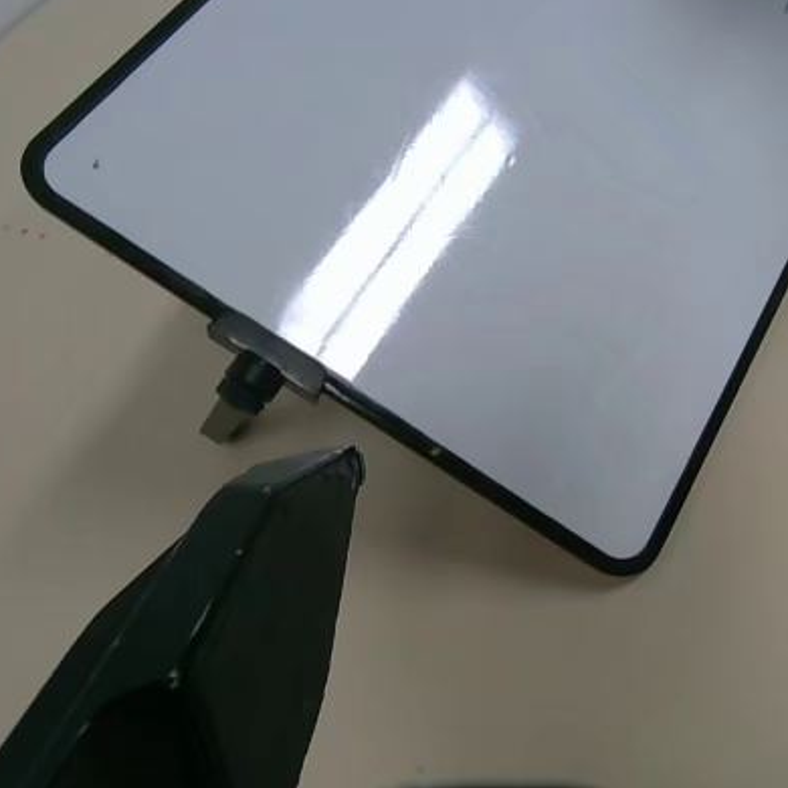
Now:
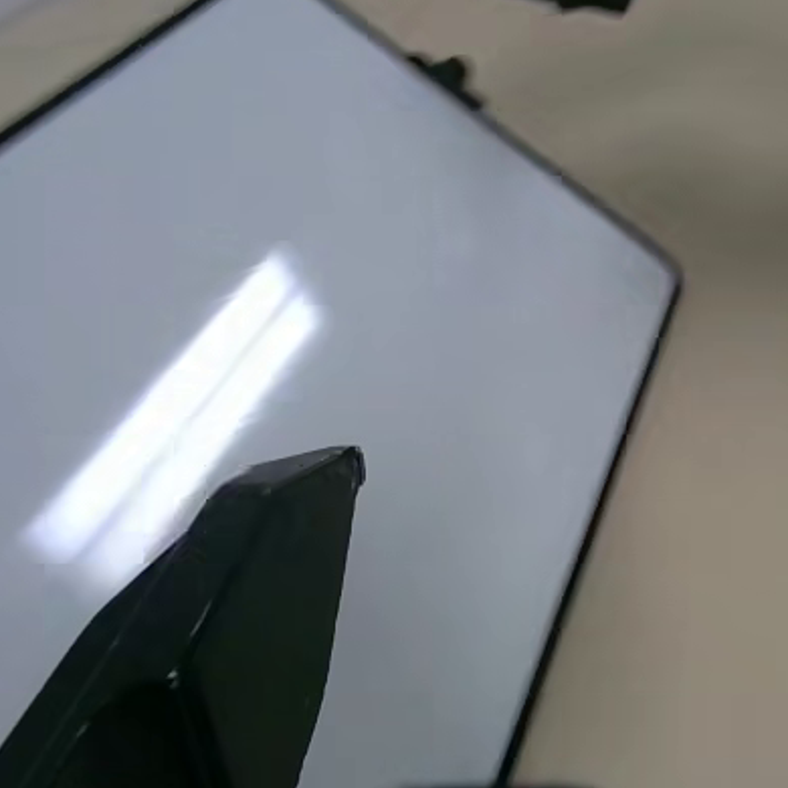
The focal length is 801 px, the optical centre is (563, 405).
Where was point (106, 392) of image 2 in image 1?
[460, 44]
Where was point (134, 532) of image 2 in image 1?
[485, 151]
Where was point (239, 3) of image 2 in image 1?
out of view
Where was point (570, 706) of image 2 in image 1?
out of view
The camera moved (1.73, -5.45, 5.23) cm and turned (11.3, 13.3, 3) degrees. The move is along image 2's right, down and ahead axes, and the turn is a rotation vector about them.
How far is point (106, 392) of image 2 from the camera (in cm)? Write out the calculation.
In image 1: (460, 44)
Lens distortion: small
With the camera's turn undone = (460, 44) rotated by (-11.3, -13.3, -3) degrees = (260, 216)
Shift in y = 216 - 392 = -176 px
Pixels from centre = 216 - 405 = -189 px
Depth = (focal length · move down - pixels from centre · move ahead) / shift = (801 · (-5.45) - (-189) · 5.23) / (-176) = (-4365.45 - (-988.47)) / (-176) = -3376.98 / (-176) = 19.2 cm
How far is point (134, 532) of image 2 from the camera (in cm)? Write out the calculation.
In image 1: (485, 151)
Lens distortion: small
With the camera's turn undone = (485, 151) rotated by (-11.3, -13.3, -3) degrees = (287, 318)
Shift in y = 318 - 532 = -214 px
Pixels from centre = 318 - 405 = -87 px
Depth = (focal length · move down - pixels from centre · move ahead) / shift = (801 · (-5.45) - (-87) · 5.23) / (-214) = (-4365.45 - (-455.01)) / (-214) = -3910.44 / (-214) = 18.3 cm
